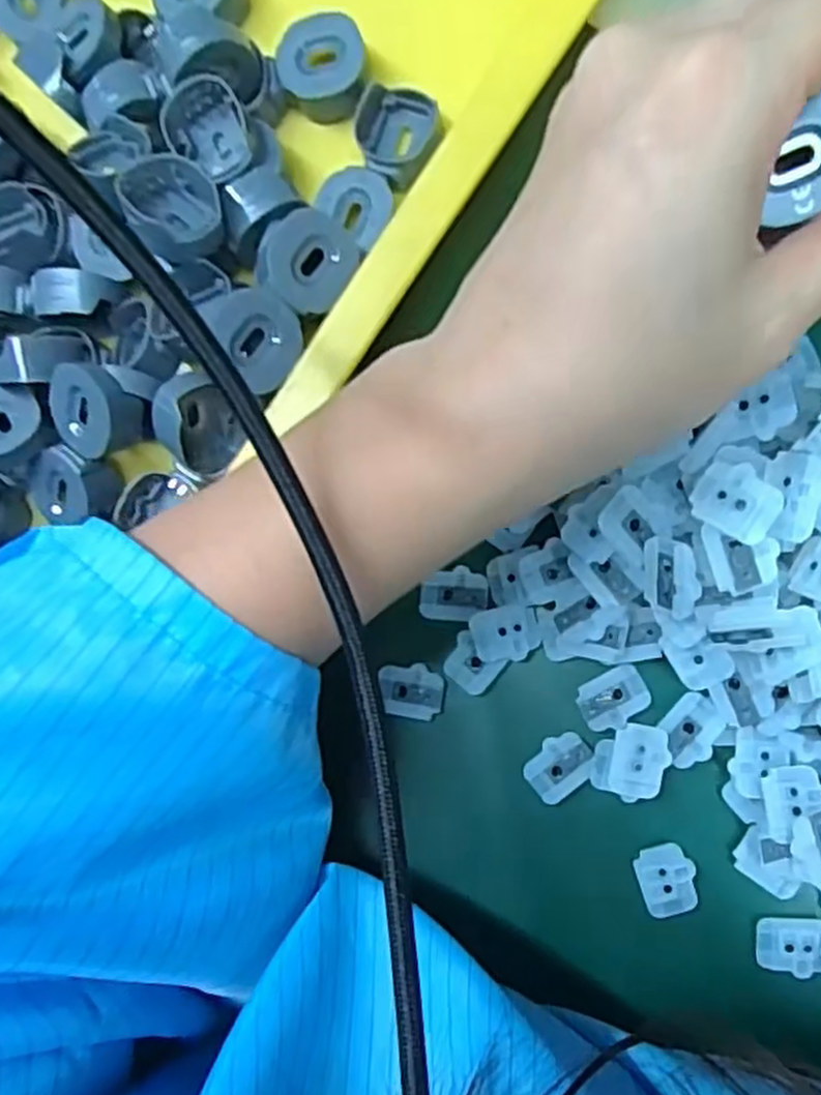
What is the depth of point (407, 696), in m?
0.252
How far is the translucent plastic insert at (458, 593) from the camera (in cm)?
25.1
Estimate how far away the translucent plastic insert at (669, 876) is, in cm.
24.3
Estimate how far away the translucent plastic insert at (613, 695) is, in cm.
24.3
